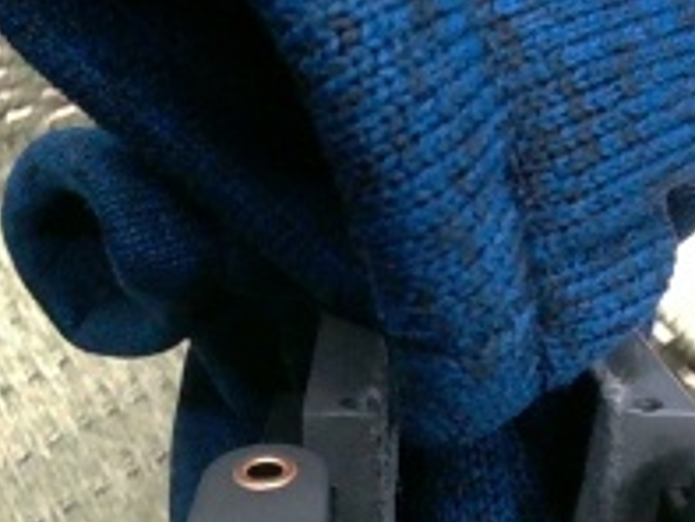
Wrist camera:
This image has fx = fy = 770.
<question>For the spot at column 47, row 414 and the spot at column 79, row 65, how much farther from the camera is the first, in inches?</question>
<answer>6.4 inches</answer>
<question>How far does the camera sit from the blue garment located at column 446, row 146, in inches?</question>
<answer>2.9 inches</answer>
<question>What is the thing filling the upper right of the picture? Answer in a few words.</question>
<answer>A blue knitted garment or fabric.</answer>
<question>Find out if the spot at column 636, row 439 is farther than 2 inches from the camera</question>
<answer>Yes</answer>
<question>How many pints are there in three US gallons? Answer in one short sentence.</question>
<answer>There are 24 US pints in three US gallons.</answer>
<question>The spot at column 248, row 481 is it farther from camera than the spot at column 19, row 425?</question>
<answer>No</answer>
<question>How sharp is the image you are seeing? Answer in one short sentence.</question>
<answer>The image is rather soft and low in resolution, though the weave of the fabric can still be seen.</answer>
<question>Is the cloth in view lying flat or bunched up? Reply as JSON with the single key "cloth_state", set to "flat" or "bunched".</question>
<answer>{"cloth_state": "bunched"}</answer>
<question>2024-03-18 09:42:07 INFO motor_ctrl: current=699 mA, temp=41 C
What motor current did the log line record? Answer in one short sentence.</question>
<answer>The log line recorded a motor current of 699 mA.</answer>
